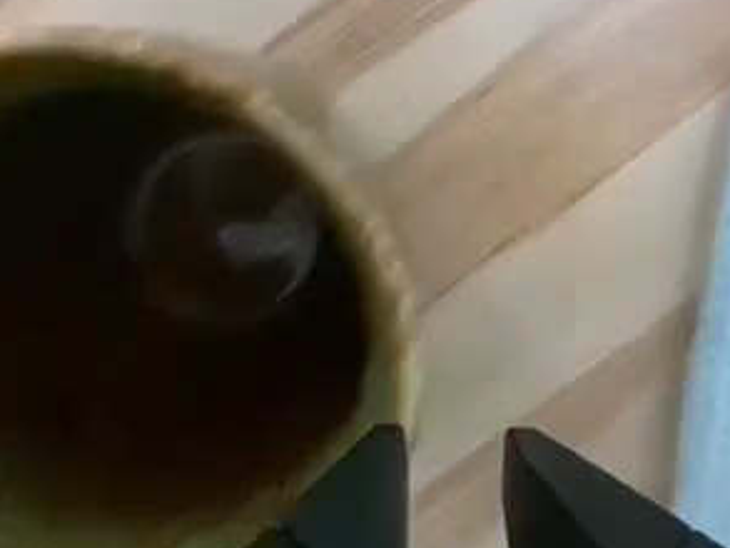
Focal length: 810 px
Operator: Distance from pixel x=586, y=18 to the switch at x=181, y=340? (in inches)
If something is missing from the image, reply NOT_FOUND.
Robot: NOT_FOUND
Operator: Please report the distance between the lens and the brown mug at x=90, y=325. (in inches)
If something is missing from the image, reply NOT_FOUND.
Robot: approx. 8.0 inches
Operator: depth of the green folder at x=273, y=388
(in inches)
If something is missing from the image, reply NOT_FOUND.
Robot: NOT_FOUND
